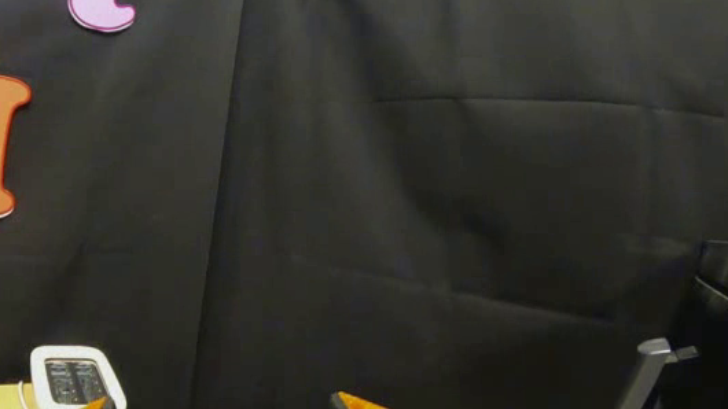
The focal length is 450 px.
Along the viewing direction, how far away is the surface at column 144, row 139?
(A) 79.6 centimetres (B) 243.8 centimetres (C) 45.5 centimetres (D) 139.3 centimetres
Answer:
(A)
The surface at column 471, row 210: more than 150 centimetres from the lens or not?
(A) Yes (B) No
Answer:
(B)
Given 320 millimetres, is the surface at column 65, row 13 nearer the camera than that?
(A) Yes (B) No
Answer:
(B)
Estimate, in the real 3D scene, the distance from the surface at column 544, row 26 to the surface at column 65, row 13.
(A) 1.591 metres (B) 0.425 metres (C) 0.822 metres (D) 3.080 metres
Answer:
(C)
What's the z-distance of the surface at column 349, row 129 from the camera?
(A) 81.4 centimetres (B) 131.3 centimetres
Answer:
(A)
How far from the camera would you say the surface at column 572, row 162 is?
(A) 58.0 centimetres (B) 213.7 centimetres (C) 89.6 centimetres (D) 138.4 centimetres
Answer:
(A)
